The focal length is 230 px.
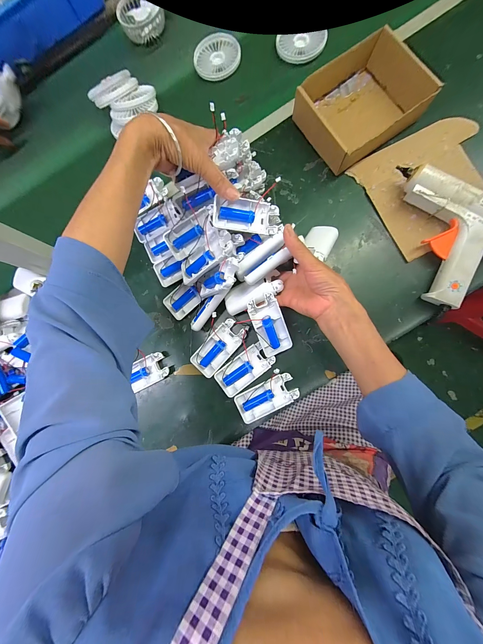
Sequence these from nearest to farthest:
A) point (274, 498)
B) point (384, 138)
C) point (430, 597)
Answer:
point (430, 597)
point (274, 498)
point (384, 138)

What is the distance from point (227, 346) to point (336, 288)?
7.41 inches

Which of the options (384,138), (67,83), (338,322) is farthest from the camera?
(67,83)

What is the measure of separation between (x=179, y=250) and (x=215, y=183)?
0.12 metres

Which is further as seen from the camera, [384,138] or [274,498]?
[384,138]

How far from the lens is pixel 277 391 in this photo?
0.37 m

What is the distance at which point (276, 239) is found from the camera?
1.034ft

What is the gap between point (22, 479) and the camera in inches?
6.06

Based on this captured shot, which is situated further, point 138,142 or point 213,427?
point 213,427

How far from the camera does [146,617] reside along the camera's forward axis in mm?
132

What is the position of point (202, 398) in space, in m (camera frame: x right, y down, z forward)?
(-0.065, 0.126, 0.387)

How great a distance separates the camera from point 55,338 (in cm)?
18.6

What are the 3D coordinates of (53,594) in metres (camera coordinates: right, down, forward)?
(-0.095, 0.138, 0.118)

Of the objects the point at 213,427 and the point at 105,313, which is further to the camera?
the point at 213,427

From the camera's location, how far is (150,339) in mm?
395

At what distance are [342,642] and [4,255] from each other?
0.52m

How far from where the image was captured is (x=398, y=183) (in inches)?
14.68

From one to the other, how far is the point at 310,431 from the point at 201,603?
1.517 ft

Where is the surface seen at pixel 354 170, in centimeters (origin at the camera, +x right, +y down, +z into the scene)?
(18.7, -25.1, 38.7)

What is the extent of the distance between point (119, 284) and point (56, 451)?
0.482 ft

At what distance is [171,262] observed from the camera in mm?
395

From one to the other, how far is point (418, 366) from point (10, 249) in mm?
1317

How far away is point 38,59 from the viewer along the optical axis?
457mm
